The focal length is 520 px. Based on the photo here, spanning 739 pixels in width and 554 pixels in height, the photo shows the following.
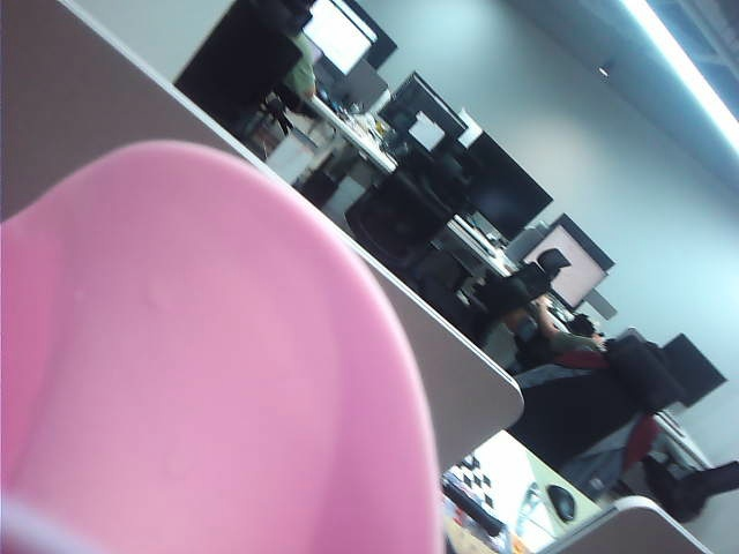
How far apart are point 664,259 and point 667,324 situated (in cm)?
63.1

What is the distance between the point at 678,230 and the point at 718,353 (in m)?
1.208

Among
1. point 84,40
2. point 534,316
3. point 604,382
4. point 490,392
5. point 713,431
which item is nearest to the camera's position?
point 84,40

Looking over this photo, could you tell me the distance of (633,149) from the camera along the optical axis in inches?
203.08

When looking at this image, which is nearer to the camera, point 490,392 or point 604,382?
point 490,392

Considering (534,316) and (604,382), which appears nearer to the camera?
(604,382)

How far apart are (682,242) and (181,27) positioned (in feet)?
15.494

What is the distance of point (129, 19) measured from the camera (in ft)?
6.752

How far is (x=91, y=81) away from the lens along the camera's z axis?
0.433 metres

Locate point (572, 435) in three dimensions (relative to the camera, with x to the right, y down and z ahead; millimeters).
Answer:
(808, 661, 2174)

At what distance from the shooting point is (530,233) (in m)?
4.564

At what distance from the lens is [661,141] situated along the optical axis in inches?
200.35

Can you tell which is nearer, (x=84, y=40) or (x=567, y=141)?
(x=84, y=40)

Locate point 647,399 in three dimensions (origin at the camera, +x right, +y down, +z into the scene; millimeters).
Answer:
(1074, 494, 2091)

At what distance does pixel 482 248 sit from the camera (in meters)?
4.041

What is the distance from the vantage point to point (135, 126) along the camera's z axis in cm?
45.1

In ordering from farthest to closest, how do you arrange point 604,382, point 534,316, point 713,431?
point 713,431 > point 534,316 > point 604,382

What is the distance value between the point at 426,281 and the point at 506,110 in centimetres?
272.9

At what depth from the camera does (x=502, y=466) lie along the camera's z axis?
1.306m

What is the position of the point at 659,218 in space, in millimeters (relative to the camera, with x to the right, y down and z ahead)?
(2726, -545, 5073)

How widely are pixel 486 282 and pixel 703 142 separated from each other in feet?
9.066

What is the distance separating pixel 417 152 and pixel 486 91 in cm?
261.3

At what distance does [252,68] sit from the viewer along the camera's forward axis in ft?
9.488
